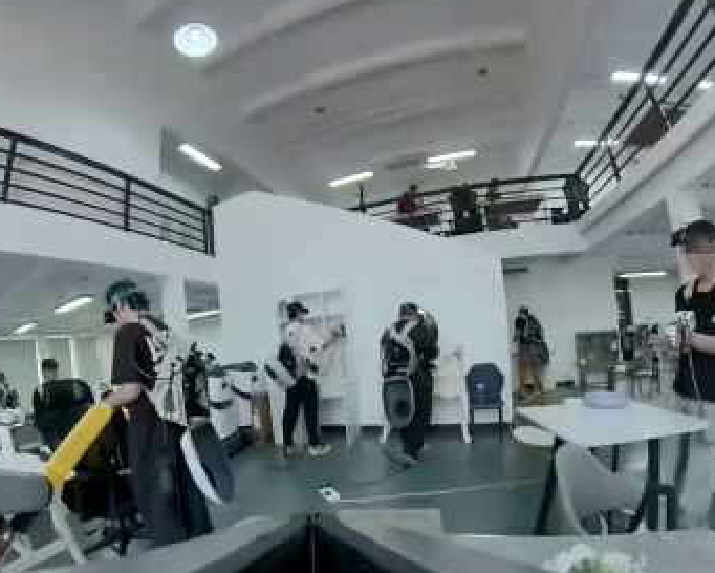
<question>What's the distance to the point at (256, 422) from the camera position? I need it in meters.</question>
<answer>Approx. 3.51 m</answer>
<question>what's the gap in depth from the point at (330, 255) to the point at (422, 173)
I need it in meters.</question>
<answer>Approx. 4.67 m</answer>
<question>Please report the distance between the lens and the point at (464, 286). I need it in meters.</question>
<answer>Approx. 3.86 m</answer>
